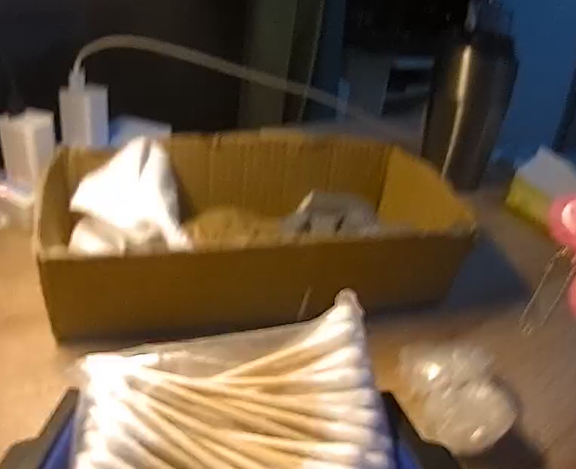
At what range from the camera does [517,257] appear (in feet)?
1.27

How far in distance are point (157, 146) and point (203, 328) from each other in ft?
0.43

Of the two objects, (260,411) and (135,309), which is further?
(135,309)

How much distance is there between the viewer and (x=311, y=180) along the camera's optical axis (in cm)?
36.3

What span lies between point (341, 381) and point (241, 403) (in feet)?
0.07

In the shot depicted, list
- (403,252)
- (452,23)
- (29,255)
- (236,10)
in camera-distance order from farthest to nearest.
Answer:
1. (452,23)
2. (236,10)
3. (29,255)
4. (403,252)

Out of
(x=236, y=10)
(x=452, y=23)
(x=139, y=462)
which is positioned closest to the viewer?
(x=139, y=462)

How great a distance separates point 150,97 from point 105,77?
0.12 m

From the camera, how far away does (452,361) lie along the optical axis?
8.96 inches

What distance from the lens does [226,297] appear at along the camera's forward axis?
0.24m

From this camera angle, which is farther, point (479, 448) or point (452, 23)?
point (452, 23)

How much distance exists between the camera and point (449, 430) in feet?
0.65

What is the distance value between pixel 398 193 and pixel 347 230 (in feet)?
0.27

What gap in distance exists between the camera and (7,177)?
326 millimetres

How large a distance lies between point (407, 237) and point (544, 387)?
14.1 cm

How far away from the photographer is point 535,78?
5.993 feet

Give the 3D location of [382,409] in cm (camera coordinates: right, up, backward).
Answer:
(2.2, -3.9, -9.8)

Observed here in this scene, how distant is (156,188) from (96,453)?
0.734 ft

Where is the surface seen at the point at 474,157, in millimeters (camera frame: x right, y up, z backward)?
(197, 83, -452)

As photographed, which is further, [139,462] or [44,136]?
[44,136]

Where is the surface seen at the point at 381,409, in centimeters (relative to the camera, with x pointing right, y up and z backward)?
(2.2, -3.9, -9.8)

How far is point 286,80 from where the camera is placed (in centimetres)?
99.7

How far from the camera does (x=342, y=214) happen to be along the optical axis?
12.61 inches
